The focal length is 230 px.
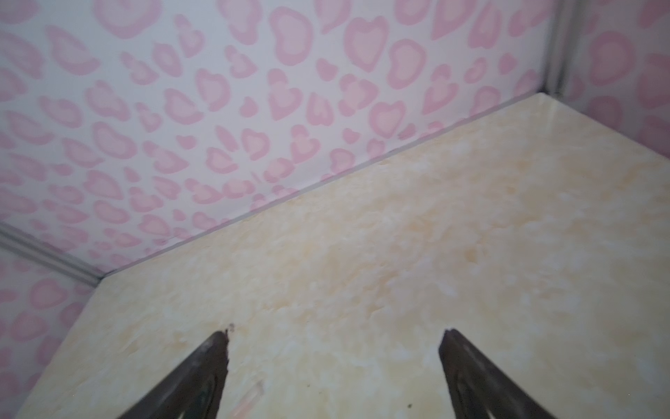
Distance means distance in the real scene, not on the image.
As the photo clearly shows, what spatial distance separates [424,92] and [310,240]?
0.334 metres

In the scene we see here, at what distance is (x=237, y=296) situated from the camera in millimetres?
410

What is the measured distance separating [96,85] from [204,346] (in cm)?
52.3

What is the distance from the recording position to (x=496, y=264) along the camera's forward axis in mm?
277

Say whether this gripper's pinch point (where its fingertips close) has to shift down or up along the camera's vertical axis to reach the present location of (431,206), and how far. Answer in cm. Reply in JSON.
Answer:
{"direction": "up", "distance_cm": 5.6}

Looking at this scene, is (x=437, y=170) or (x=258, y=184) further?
(x=258, y=184)

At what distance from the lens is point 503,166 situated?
35.5 cm

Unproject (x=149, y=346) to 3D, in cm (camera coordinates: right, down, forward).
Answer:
(-33.1, 22.9, 42.1)

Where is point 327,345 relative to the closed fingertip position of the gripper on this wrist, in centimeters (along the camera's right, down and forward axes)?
(-0.6, 11.1, 20.4)

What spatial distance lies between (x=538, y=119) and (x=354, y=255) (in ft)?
1.205

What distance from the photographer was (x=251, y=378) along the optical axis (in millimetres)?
311

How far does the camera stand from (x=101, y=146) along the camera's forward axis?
454mm

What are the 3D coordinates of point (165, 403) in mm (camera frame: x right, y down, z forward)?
(-44, 47, 61)

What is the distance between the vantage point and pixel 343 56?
1.282ft

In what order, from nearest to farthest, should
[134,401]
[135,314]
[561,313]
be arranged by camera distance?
[561,313]
[134,401]
[135,314]

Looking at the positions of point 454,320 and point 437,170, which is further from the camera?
point 437,170

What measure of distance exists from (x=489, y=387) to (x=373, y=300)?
9.94 inches

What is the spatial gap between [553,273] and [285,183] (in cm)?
47.1

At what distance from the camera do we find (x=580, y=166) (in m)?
0.308

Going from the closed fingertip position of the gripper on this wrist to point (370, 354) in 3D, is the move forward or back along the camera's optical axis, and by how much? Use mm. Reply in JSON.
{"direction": "forward", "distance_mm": 178}

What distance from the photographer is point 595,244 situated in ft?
0.822

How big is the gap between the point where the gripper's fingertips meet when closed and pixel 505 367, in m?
0.224

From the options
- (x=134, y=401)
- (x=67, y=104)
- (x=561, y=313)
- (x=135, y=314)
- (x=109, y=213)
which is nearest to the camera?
(x=561, y=313)

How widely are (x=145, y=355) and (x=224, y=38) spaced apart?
1.695ft

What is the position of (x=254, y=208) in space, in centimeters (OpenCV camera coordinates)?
(-19.4, -0.5, 58.0)

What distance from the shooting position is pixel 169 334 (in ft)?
1.376

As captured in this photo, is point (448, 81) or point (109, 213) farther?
point (109, 213)
